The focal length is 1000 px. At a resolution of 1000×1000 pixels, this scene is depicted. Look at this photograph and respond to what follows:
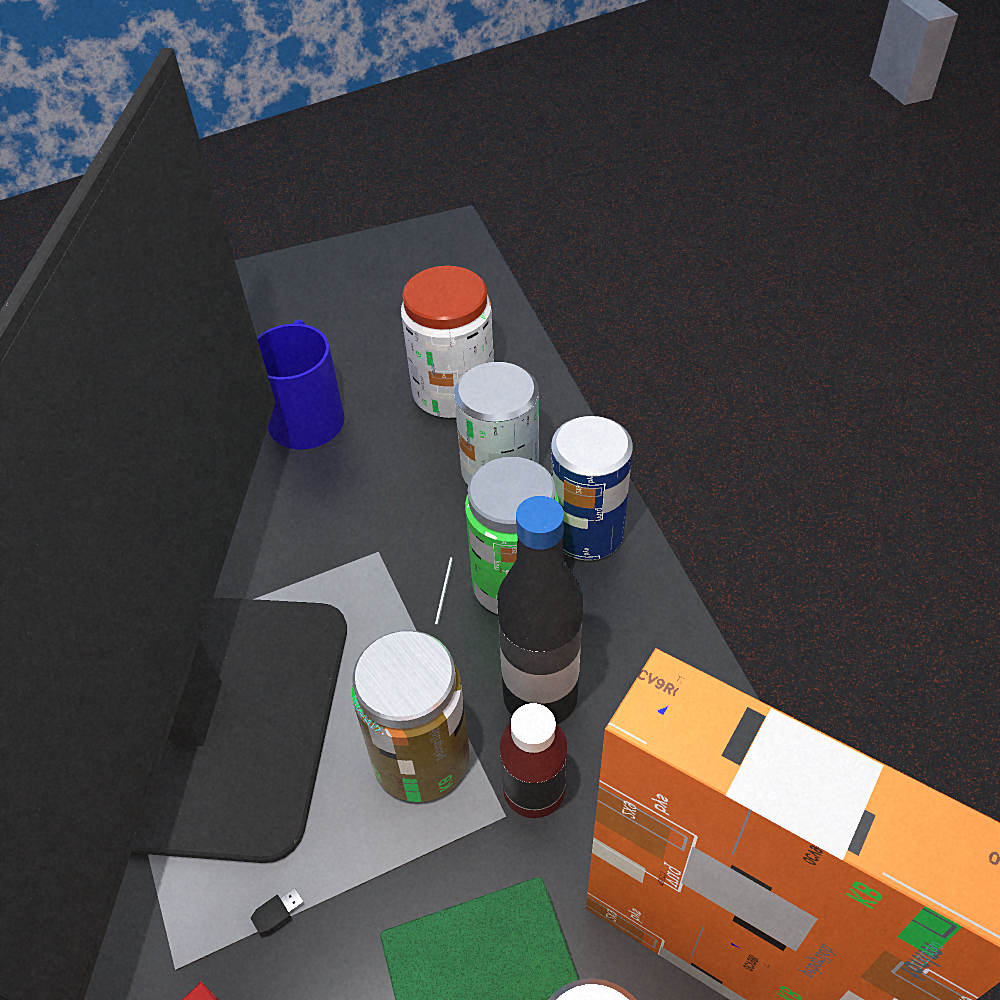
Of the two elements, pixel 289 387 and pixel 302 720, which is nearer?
pixel 302 720

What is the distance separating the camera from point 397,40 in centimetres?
324.2

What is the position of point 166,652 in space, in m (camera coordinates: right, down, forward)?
(-0.223, 0.102, 0.670)

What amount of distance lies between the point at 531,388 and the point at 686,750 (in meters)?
0.453

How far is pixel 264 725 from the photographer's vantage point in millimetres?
782

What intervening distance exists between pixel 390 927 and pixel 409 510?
0.372 metres

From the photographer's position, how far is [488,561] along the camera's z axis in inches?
31.27

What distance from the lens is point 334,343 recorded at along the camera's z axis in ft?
3.553

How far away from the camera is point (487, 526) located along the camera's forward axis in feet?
2.507

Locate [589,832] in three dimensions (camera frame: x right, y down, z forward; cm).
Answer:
(6.5, 24.3, 73.3)

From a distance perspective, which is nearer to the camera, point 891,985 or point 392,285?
point 891,985

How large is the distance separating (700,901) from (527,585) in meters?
0.217

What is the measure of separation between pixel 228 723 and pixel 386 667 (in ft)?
0.612

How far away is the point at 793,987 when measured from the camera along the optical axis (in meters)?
0.580

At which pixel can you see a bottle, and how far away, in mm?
(533,762), 680 mm

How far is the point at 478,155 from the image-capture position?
3.017 metres

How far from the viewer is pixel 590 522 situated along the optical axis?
84.2 centimetres

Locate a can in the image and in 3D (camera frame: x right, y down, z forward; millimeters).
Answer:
[592,484], at (74, -12, 804)

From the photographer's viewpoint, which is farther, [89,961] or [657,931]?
[657,931]
